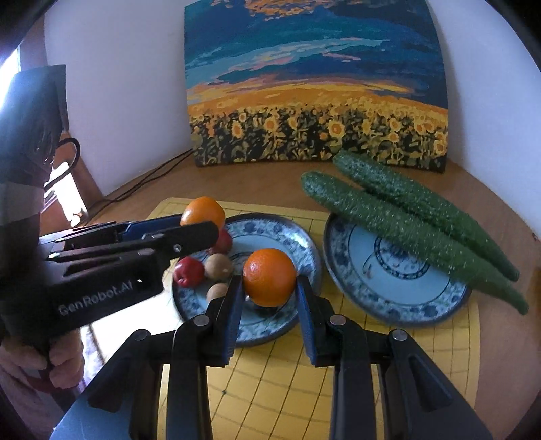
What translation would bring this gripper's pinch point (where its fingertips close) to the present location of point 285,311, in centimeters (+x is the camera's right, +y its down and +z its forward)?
(1.1, 3.4, 3.6)

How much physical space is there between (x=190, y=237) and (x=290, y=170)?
0.250 metres

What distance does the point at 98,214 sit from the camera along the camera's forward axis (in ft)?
1.193

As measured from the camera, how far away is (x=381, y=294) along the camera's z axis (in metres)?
0.158

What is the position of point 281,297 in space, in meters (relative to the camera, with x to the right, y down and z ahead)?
(0.006, 0.038, 0.109)

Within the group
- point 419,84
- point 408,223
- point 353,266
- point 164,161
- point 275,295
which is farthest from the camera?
point 164,161

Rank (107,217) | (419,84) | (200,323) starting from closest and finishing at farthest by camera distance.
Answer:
(200,323) < (419,84) < (107,217)

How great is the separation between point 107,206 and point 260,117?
0.402 m

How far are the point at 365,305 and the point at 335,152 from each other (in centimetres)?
26.0

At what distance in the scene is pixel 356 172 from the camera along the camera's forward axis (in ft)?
0.723

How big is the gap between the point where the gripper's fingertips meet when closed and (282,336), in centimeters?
6.1

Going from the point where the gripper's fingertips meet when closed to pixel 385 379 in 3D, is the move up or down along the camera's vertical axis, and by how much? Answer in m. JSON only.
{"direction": "down", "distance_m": 0.020}

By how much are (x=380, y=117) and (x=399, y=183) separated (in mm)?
167

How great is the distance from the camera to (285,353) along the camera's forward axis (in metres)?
0.145

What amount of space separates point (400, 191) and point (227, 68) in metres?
0.344

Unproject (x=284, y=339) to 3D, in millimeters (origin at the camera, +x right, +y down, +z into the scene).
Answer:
(11, 93, 154)

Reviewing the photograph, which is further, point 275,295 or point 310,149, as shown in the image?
point 310,149

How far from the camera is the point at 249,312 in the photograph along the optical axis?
0.170 meters

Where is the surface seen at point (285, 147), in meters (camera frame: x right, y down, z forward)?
(0.025, -0.138, 0.340)

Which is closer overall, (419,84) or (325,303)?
(325,303)

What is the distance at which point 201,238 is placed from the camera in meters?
0.127

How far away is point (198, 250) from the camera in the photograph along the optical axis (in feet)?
0.414

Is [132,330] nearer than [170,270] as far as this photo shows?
Yes

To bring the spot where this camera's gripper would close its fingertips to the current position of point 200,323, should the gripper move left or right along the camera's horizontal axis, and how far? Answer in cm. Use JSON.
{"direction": "left", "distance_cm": 3.0}

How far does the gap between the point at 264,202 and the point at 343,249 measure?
13.1 cm

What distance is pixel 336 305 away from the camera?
0.548 ft

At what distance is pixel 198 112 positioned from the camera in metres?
0.341
